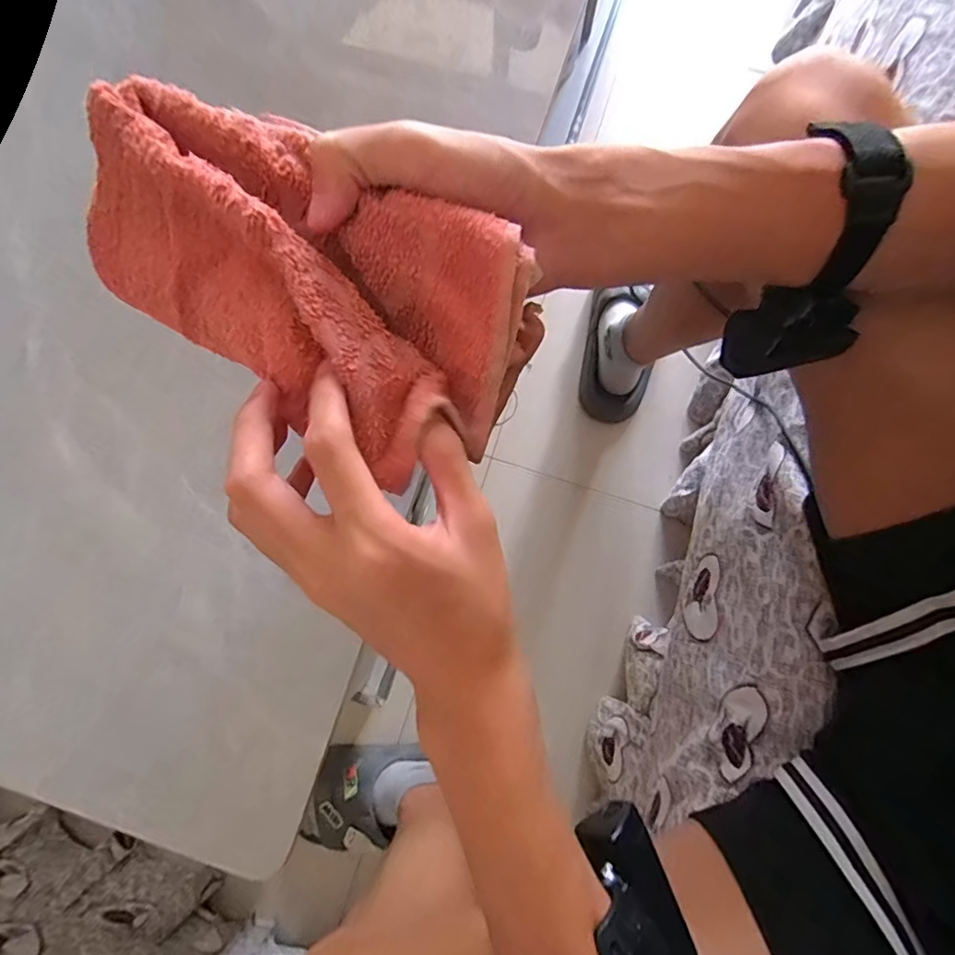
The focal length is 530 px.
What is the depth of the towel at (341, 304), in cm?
22.3
